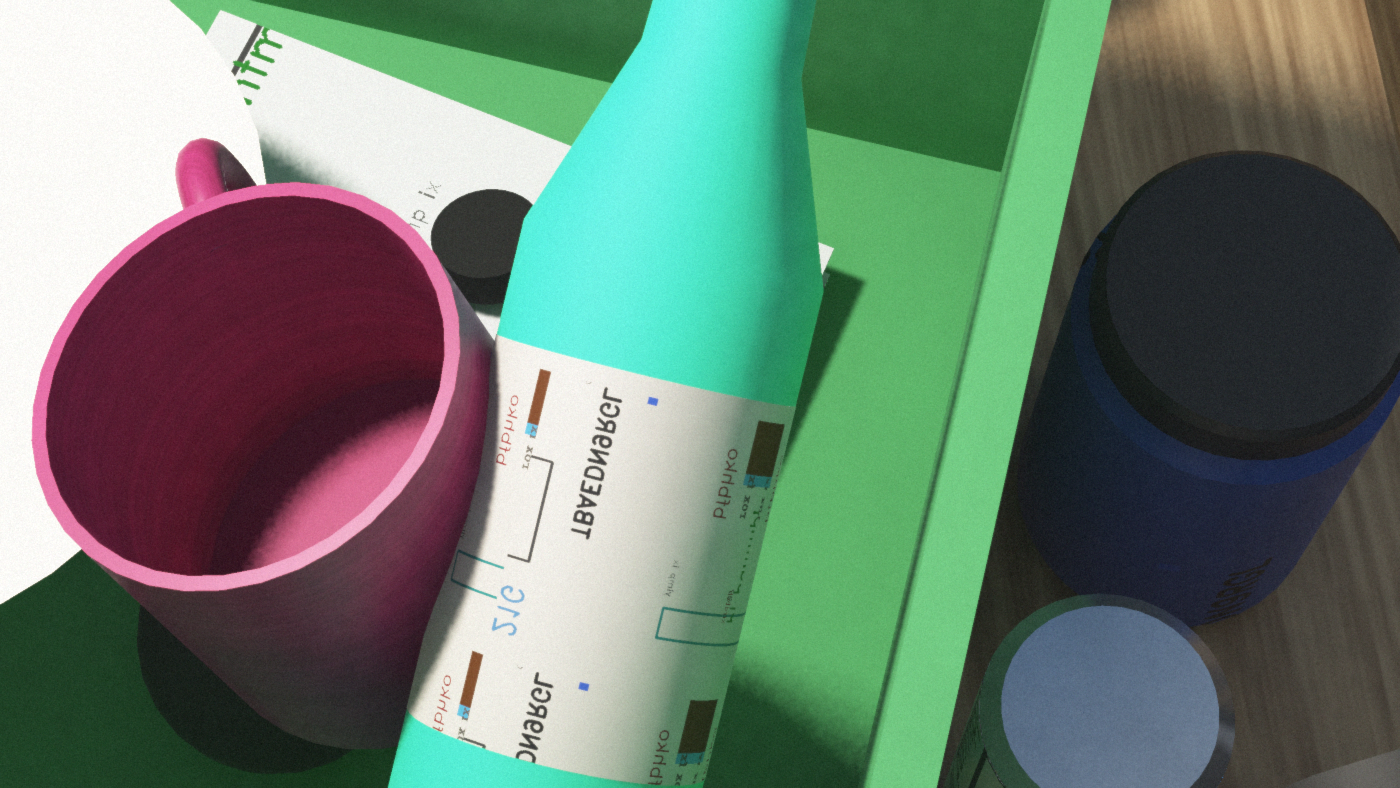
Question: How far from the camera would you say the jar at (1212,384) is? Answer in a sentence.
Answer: From the viewpoint of this photo, the jar at (1212,384) is 0.642m away.

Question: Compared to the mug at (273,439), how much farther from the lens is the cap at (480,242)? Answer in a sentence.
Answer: From the camera, the cap at (480,242) is more distant than the mug at (273,439) by 0.106m.

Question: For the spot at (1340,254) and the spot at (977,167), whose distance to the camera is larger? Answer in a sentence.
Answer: Of the spot at (1340,254) and the spot at (977,167), the more distant from the viewpoint is the spot at (977,167).

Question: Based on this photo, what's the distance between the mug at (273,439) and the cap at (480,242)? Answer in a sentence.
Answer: Taking depth into account, the mug at (273,439) and the cap at (480,242) are 0.123m apart.

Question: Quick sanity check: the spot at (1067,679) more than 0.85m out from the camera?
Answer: no

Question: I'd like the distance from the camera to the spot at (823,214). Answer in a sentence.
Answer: Along the camera's viewing axis, the spot at (823,214) is 0.794m out.

